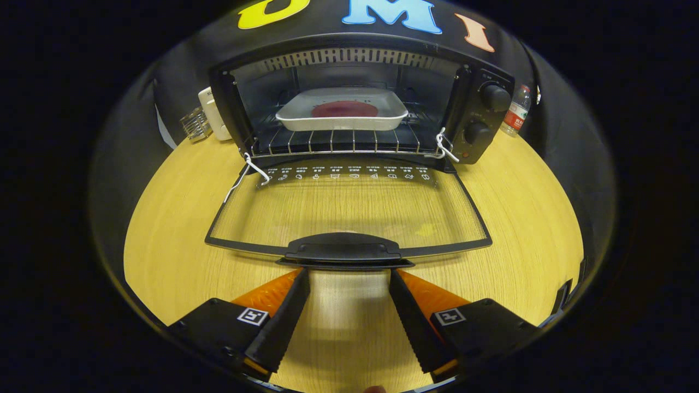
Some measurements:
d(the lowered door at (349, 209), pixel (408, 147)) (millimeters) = 104
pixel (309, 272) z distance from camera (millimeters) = 157
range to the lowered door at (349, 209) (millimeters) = 198
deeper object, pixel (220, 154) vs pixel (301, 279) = pixel (220, 154)
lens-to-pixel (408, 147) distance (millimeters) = 182
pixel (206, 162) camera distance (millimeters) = 262
